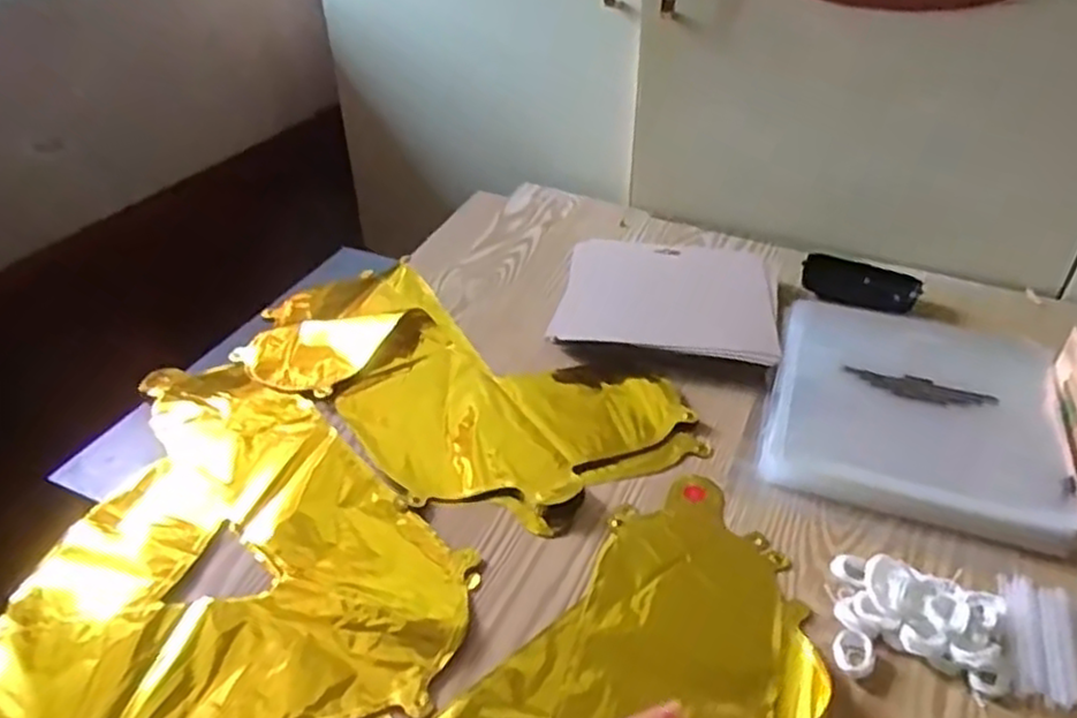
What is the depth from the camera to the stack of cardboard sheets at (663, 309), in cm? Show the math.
Edges: (550, 321), (781, 348)
Physical span across the line of sight ≈ 22.3 cm
Span in pixels = √((781 - 550)² + (348 - 321)²) = 233 px
Focal length ≈ 780 px
Depth = focal length × physical span / span in pixels = 780 × 22.3 / 233 = 74.7 cm
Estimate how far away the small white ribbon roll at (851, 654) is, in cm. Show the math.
Edges: (853, 631), (853, 679)
Physical span across the line of sight ≈ 2.9 cm
Span in pixels = 679 - 631 = 48 px
Depth = focal length × physical span / span in pixels = 780 × 2.9 / 48 = 47.1 cm
